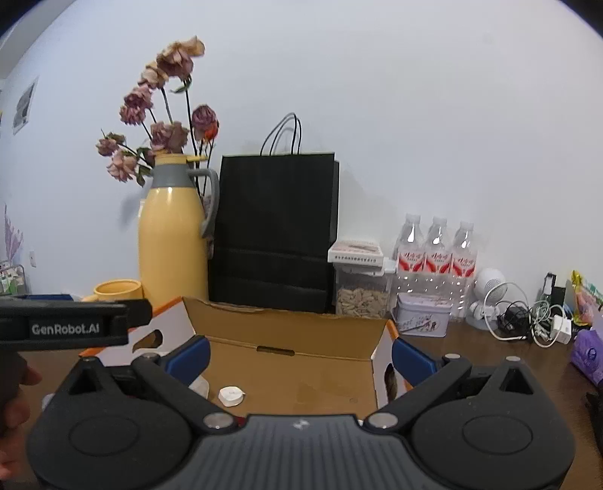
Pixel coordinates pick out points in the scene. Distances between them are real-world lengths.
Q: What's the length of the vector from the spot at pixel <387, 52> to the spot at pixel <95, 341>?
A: It's about 754 millimeters.
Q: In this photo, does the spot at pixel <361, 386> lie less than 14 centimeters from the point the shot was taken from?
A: no
